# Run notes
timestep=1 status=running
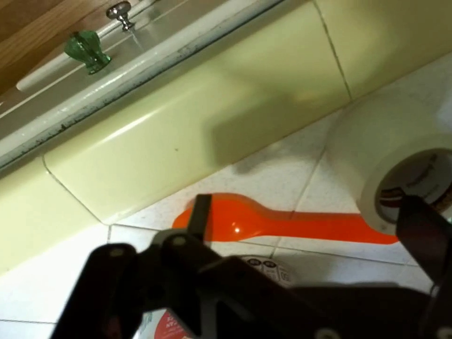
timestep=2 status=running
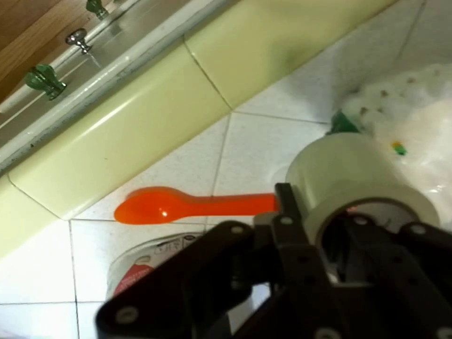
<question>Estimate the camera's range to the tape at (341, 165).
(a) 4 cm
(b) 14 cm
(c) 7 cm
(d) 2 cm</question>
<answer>(b) 14 cm</answer>
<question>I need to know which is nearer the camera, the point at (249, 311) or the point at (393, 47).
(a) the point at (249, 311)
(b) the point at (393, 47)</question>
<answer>(b) the point at (393, 47)</answer>
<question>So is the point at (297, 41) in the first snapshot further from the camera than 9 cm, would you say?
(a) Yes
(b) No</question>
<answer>(a) Yes</answer>
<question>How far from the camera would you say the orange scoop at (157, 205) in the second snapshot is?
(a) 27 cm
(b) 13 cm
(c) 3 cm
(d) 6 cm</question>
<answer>(a) 27 cm</answer>
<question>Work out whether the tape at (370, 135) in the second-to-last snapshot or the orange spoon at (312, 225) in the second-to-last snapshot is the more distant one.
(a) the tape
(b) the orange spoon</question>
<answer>(b) the orange spoon</answer>
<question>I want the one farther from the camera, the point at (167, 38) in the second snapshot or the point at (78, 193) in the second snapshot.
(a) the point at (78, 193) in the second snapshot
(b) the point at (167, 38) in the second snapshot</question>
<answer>(b) the point at (167, 38) in the second snapshot</answer>
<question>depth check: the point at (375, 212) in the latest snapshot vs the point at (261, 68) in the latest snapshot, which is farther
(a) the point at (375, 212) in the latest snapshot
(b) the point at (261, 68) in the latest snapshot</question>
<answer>(b) the point at (261, 68) in the latest snapshot</answer>
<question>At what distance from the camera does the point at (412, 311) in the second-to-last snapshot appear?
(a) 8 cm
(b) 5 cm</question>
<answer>(a) 8 cm</answer>
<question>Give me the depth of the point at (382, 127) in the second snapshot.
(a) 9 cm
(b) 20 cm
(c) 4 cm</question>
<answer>(b) 20 cm</answer>
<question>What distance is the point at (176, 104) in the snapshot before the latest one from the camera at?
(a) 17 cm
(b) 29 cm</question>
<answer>(a) 17 cm</answer>
